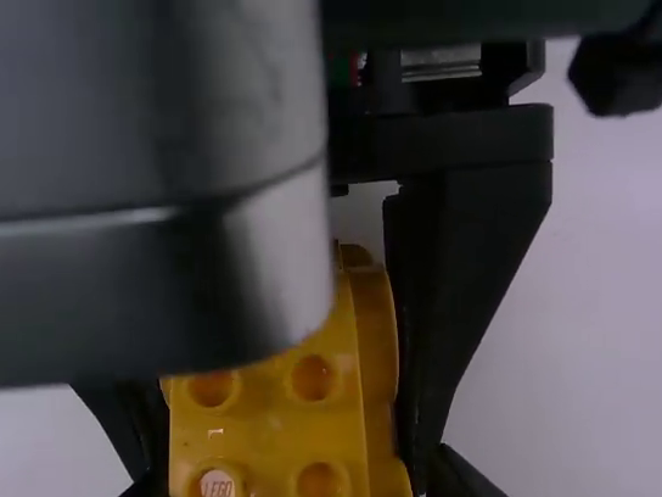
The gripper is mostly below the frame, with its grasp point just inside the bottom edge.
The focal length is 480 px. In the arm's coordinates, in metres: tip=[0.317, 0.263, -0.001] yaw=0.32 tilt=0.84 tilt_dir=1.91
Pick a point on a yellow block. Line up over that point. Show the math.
Yellow block: pixel (267, 426)
Spot straight below the gripper: (314, 473)
Offset right in the picture ≈ -0.008 m
Offset up in the picture ≈ 0.008 m
Picture right, in the arm's axes = (cos(yaw), sin(yaw)) = (cos(0.32), sin(0.32)) = (0.949, 0.315)
Picture up, in the arm's axes = (-sin(yaw), cos(yaw)) = (-0.315, 0.949)
Move = offset right × picture right + offset up × picture up = -0.008 × (0.949, 0.315) + 0.008 × (-0.315, 0.949) = (-0.010, 0.005) m
New position = tip + move = (0.317, 0.263) + (-0.010, 0.005) = (0.307, 0.268) m
Length of the move = √((-0.010)² + 0.005²) = 0.011 m
Lined up before moving (within 0.02 m)? 0.011 < 0.02, so yes
